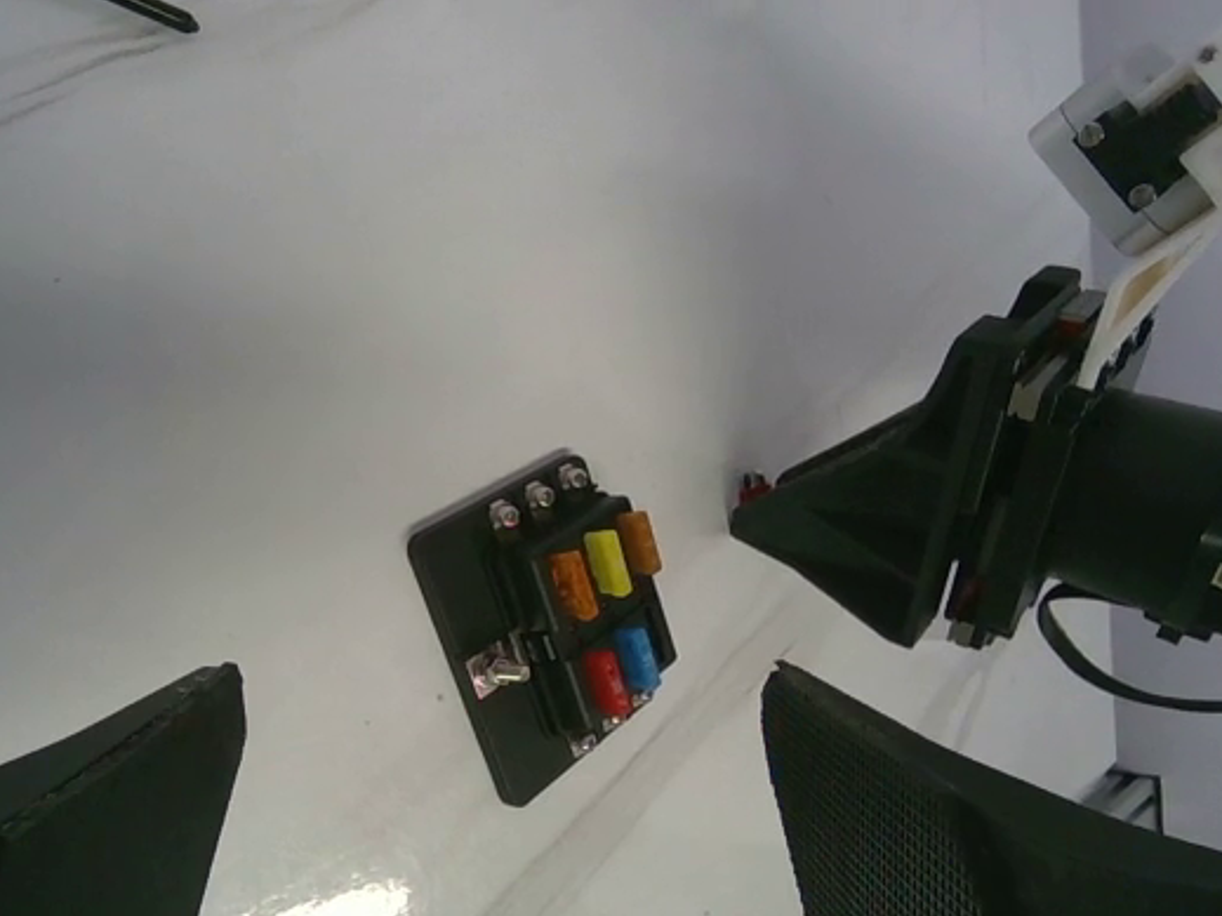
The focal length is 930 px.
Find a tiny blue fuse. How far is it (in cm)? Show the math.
Position in the image: (634, 646)
Opposite edges: (628, 627), (647, 690)
Apparent size = √((647 - 628)² + (690 - 627)²) = 66 px
Physical size ≈ 1.9 cm
Depth = focal length × physical size / apparent size = 930 × 1.9 / 66 = 26.8 cm
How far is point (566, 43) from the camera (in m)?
0.285
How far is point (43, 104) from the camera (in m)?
0.186
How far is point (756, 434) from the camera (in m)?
0.349
